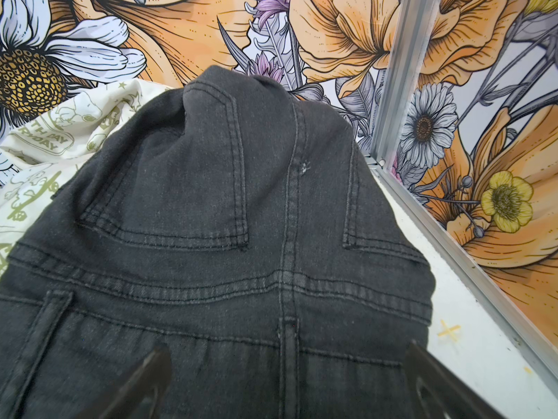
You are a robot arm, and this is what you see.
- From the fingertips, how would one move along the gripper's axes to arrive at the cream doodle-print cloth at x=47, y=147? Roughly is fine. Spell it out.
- Left twenty-eight centimetres, then up four centimetres, then forward twenty-three centimetres
